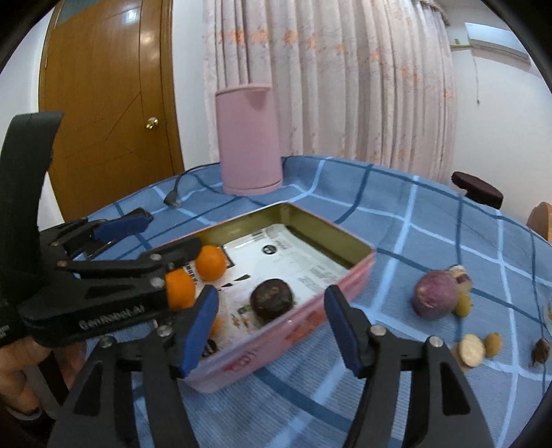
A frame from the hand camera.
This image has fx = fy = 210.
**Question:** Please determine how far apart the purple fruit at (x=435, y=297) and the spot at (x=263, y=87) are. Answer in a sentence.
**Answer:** A straight line from the purple fruit at (x=435, y=297) to the spot at (x=263, y=87) would be 415mm long.

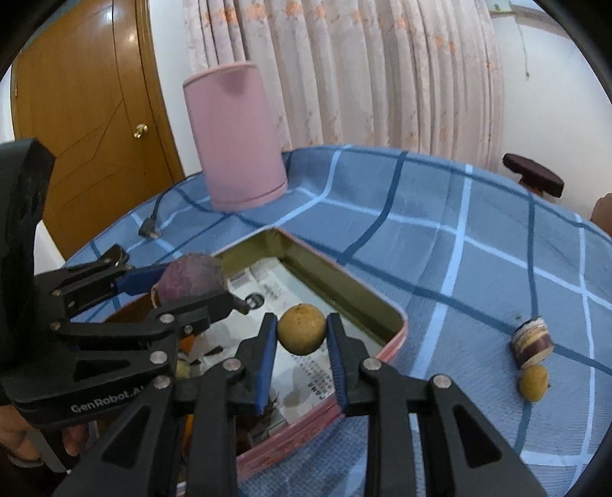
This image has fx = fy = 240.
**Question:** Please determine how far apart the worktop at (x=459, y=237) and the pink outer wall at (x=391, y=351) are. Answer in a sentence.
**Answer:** A straight line from the worktop at (x=459, y=237) to the pink outer wall at (x=391, y=351) would be 192mm long.

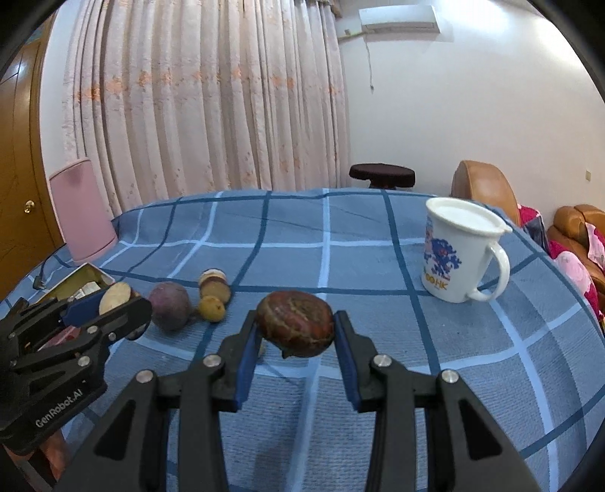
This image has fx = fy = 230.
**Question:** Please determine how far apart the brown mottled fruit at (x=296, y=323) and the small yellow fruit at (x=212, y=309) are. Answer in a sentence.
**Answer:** A straight line from the brown mottled fruit at (x=296, y=323) to the small yellow fruit at (x=212, y=309) would be 146mm long.

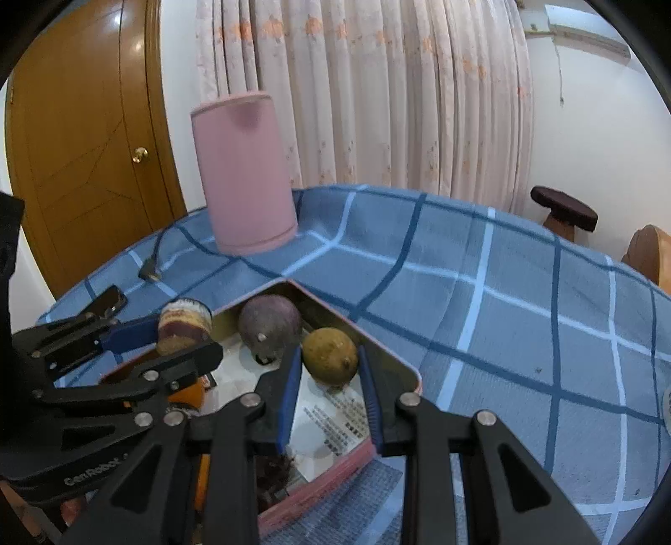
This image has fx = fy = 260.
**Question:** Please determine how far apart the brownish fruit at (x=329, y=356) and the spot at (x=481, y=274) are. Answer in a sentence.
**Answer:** A straight line from the brownish fruit at (x=329, y=356) to the spot at (x=481, y=274) would be 243mm long.

